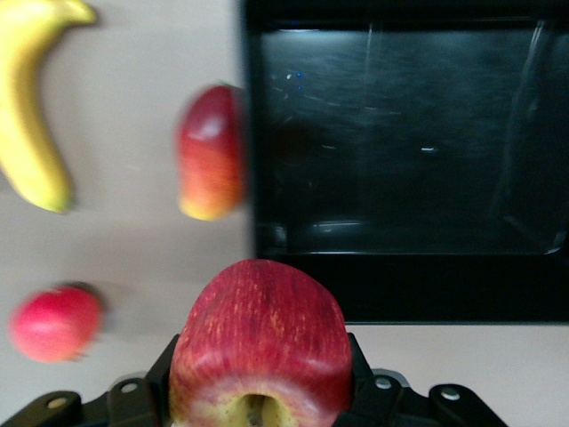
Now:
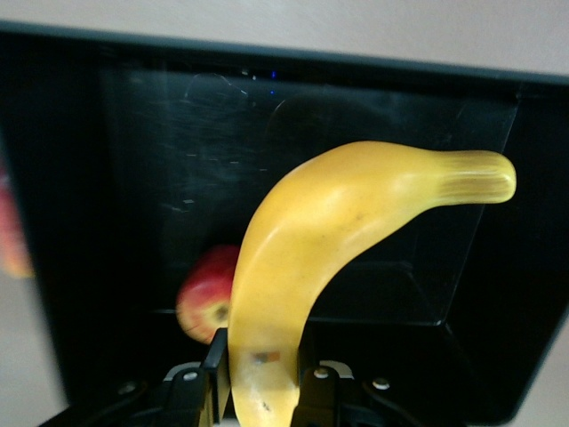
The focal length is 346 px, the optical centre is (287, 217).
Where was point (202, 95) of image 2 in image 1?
[343, 48]
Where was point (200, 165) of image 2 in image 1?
[337, 113]
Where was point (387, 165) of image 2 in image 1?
out of view
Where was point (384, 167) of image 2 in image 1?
out of view
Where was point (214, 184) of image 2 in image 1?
[349, 129]
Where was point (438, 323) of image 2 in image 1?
[550, 252]
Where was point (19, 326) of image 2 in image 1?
[170, 276]
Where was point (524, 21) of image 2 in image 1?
out of view
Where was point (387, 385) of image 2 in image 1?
on the gripper
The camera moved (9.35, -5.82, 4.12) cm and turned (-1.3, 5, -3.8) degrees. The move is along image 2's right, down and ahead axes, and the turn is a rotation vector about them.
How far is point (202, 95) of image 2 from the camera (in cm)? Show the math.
In image 1: (343, 48)
Lens distortion: small
Corrected for the turn = (343, 48) rotated by (1.3, -5, 3.8) degrees = (324, 43)
Disparity in x = 324 - 202 = 122 px
Pixels from centre = 324 - 287 = 37 px
Depth = (focal length * move right - pixels from centre * move ahead) / disparity = (346 * 9.35 - 37 * 4.12) / 122 = (3235.1 - 152.44) / 122 = 3082.66 / 122 = 25.3 cm
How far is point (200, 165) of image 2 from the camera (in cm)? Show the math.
In image 1: (337, 113)
Lens distortion: small
Corrected for the turn = (337, 113) rotated by (1.3, -5, 3.8) degrees = (314, 108)
Disparity in x = 314 - 200 = 114 px
Pixels from centre = 314 - 287 = 27 px
Depth = (focal length * move right - pixels from centre * move ahead) / disparity = (346 * 9.35 - 27 * 4.12) / 114 = (3235.1 - 111.24) / 114 = 3123.86 / 114 = 27.4 cm
